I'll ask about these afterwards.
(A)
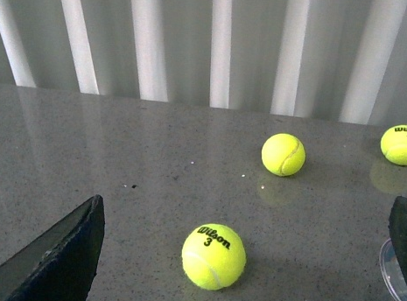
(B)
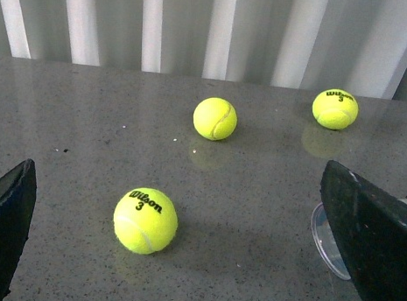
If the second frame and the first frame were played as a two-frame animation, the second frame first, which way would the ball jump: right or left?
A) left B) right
B) right
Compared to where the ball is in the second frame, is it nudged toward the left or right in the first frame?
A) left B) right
B) right
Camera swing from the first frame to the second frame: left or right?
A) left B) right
B) right
